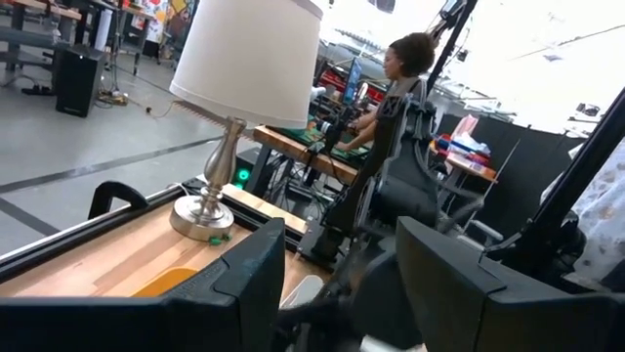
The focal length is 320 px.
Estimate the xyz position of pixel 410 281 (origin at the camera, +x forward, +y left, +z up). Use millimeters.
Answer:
(94, -29, -30)

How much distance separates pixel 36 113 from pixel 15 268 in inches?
126.96

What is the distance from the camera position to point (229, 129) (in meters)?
0.612

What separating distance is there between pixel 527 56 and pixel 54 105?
559.9 centimetres

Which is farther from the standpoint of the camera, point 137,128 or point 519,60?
point 519,60

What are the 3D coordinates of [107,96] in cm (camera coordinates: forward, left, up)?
(374.5, 246.8, 98.3)

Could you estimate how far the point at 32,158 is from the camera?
85.16 inches

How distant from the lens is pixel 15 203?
172.2cm

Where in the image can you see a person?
(400,72)

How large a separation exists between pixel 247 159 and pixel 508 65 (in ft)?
13.326

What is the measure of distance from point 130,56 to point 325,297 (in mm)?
6561

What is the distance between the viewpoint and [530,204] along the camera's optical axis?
323.3 cm

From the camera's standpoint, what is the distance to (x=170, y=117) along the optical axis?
164.03 inches

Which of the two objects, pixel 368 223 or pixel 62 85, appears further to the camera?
pixel 62 85

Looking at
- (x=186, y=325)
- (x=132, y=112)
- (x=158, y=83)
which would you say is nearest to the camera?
(x=186, y=325)

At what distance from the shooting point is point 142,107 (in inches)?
161.58

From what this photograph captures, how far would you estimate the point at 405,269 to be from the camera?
0.096 m

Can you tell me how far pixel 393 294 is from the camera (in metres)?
0.230
